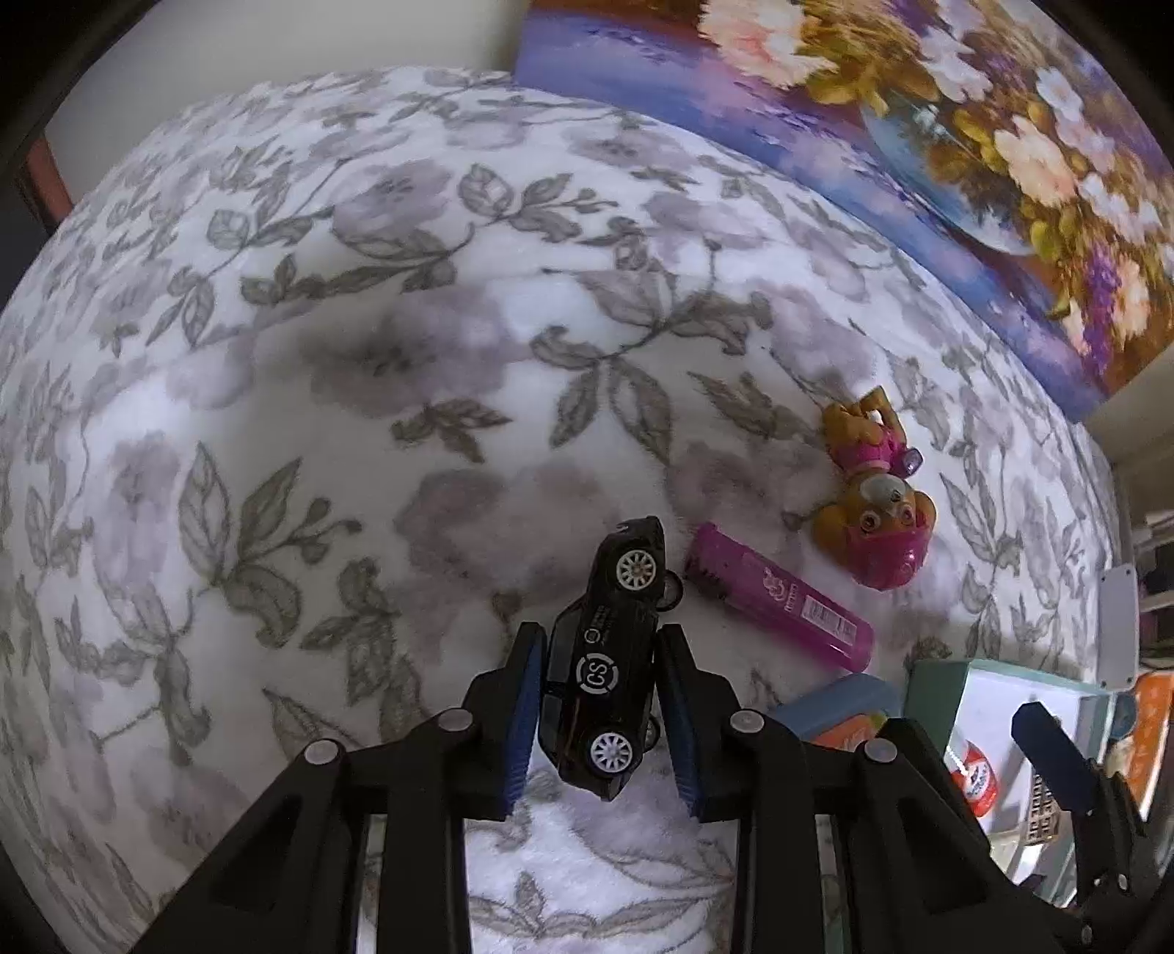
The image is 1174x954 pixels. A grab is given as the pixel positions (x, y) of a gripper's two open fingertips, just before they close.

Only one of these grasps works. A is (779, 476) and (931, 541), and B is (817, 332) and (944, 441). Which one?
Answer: A

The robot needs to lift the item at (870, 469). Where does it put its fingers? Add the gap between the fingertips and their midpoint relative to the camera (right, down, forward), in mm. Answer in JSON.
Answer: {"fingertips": [[782, 467], [927, 483]], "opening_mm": 84, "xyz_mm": [105, -16, 151]}

